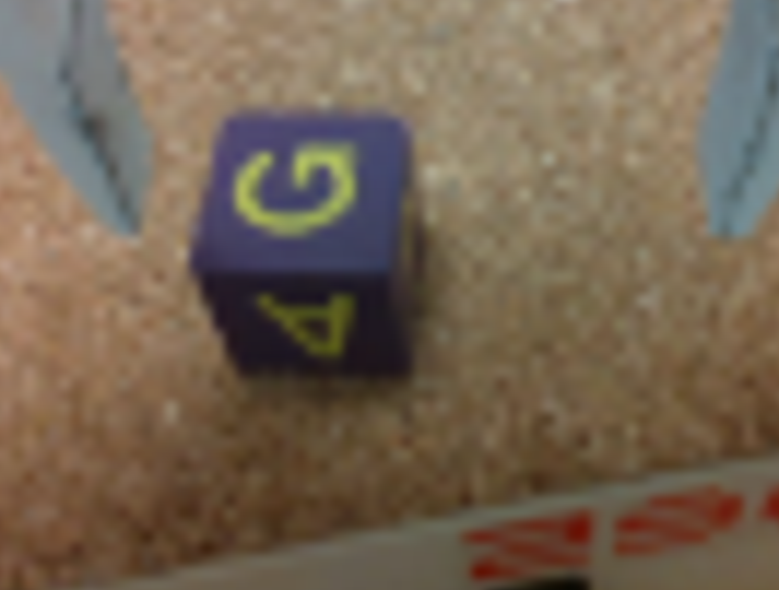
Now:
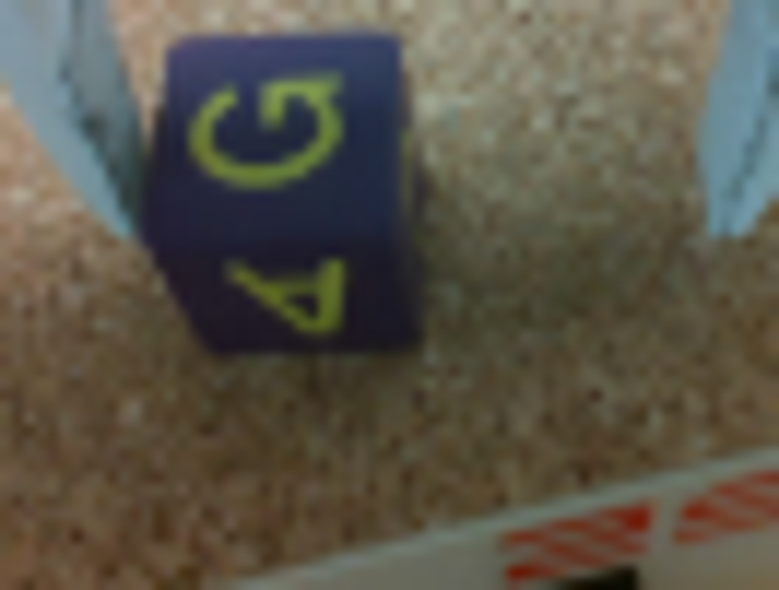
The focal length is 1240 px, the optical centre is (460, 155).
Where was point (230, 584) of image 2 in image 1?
[242, 556]
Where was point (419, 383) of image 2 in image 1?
[408, 404]
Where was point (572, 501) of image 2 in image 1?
[524, 505]
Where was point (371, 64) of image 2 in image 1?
[383, 138]
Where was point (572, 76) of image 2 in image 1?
[554, 157]
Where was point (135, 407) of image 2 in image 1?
[174, 410]
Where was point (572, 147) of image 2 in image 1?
[548, 216]
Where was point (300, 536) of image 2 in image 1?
[302, 521]
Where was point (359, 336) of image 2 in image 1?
[361, 361]
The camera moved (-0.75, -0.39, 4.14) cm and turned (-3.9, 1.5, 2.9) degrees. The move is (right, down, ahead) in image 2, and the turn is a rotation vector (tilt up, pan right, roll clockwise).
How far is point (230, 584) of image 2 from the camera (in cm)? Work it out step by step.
In image 1: (242, 556)
Lens distortion: small
Without the rotation = (242, 556) rotated by (3.9, -1.5, -2.9) degrees = (231, 477)
Parallax in y = 477 - 584 = -107 px
Pixels from centre = 477 - 155 = 322 px
Depth = (focal length * move down - pixels from centre * move ahead) / parallax = (1240 * (-0.39) - 322 * 4.14) / (-107) = (-483.6 - 1333.08) / (-107) = -1816.68 / (-107) = 17.0 cm
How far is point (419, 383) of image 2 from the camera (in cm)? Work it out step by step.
In image 1: (408, 404)
Lens distortion: small
Without the rotation = (408, 404) rotated by (3.9, -1.5, -2.9) degrees = (387, 321)
Parallax in y = 321 - 383 = -62 px
Pixels from centre = 321 - 155 = 166 px
Depth = (focal length * move down - pixels from centre * move ahead) / parallax = (1240 * (-0.39) - 166 * 4.14) / (-62) = (-483.6 - 687.24) / (-62) = -1170.84 / (-62) = 18.9 cm
